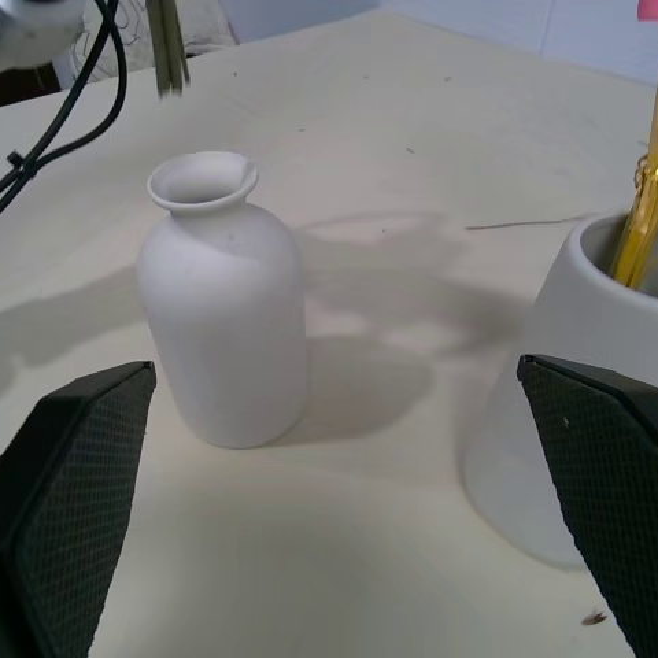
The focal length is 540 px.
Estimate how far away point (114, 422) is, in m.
0.08
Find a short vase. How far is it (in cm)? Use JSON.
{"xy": [226, 331], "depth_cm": 23.4}
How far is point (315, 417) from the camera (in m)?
0.31
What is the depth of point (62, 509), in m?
0.06
